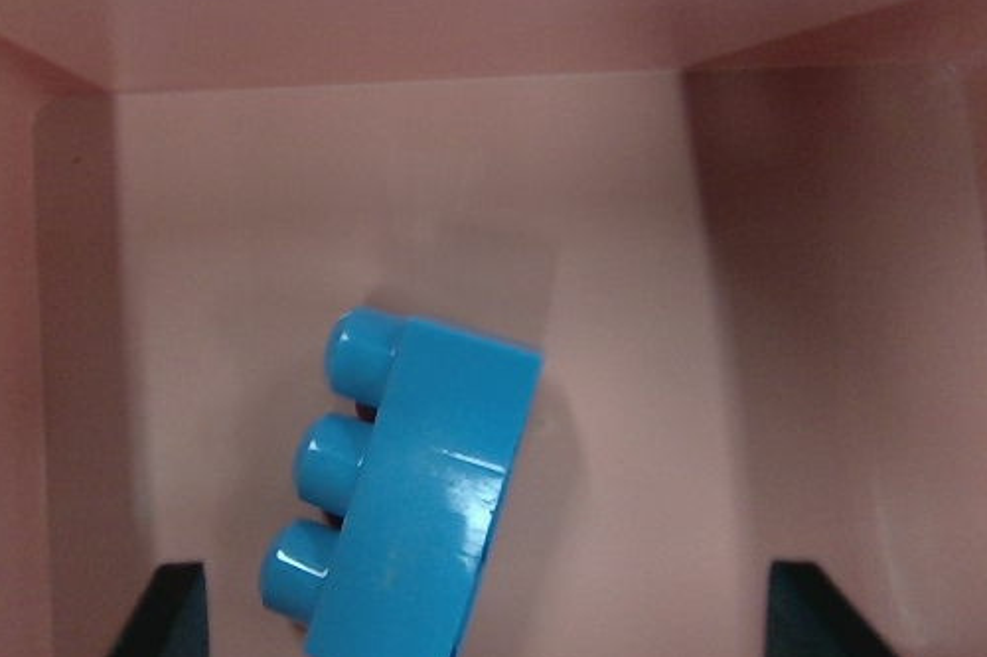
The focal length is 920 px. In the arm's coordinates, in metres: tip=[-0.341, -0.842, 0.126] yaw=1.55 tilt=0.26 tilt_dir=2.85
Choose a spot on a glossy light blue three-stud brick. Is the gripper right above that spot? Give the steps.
Glossy light blue three-stud brick: pixel (381, 586)
Where the gripper would land: (452, 506)
Error right in the picture ≈ -0.019 m
Error up in the picture ≈ -0.020 m
Picture right, in the arm's axes = (cos(yaw), sin(yaw)) = (cos(1.55), sin(1.55)) = (0.021, 1.000)
Picture up, in the arm's axes = (-sin(yaw), cos(yaw)) = (-1.000, 0.021)
Move = error right × picture right + error up × picture up = -0.019 × (0.021, 1.000) + (-0.020) × (-1.000, 0.021) = (0.020, -0.019) m
Goal = tip + move = (-0.341, -0.842) + (0.020, -0.019) = (-0.321, -0.861) m
Length of the move = √(0.020² + (-0.019)²) = 0.028 m
Lined up (within 0.02 m)? 0.028 ≥ 0.02, so no
